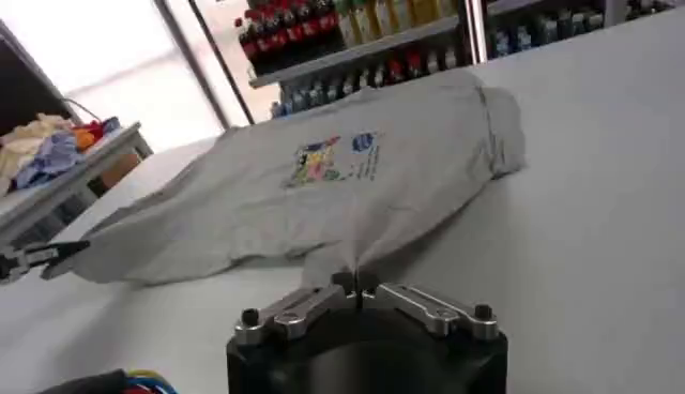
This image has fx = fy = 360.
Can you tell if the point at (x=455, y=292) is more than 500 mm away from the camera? no
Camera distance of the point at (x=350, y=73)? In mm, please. 1634 mm
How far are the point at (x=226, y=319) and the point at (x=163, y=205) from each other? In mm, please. 301 mm
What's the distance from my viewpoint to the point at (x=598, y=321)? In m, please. 0.231 m
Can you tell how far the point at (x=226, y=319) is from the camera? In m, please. 0.352 m
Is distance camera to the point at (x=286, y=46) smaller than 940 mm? no
